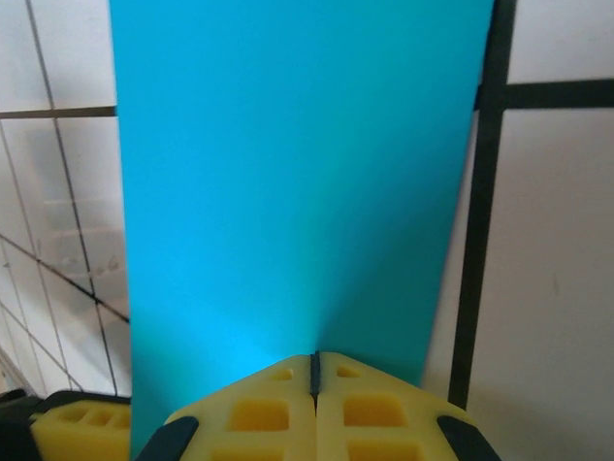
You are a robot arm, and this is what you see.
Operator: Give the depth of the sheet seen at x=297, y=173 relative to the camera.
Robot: 89 millimetres.
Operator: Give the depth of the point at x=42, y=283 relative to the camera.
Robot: 286 millimetres.
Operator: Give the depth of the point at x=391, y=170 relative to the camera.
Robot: 76 millimetres.
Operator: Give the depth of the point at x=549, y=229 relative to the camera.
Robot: 62 millimetres.
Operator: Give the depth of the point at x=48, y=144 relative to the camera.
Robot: 201 millimetres.
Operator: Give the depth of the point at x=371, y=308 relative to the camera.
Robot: 86 millimetres.
